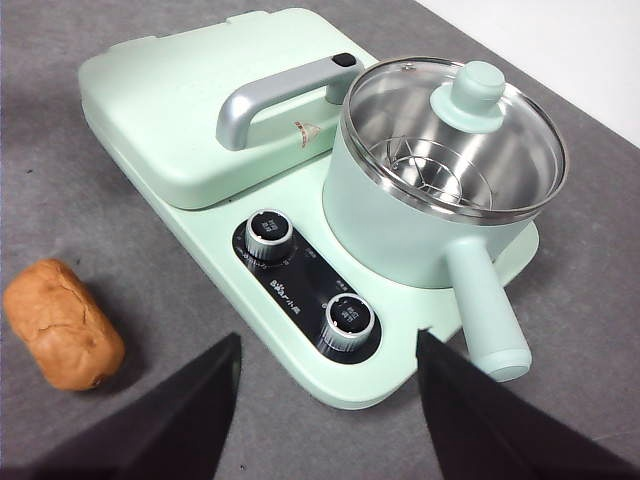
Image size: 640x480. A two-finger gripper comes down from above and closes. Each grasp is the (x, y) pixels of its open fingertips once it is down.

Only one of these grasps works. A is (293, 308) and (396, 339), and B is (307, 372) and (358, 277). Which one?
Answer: A

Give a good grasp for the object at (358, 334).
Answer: [[309, 308], [381, 345]]

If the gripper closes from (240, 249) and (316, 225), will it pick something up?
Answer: No

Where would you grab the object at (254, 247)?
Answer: [[259, 198], [291, 284]]

